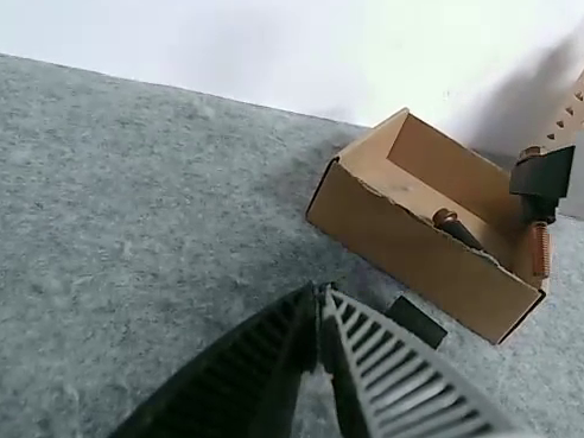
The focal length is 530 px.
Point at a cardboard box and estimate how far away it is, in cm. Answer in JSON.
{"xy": [436, 167], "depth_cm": 46.3}
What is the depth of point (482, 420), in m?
0.09
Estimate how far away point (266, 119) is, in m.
0.44
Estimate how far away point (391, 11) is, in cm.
45.0
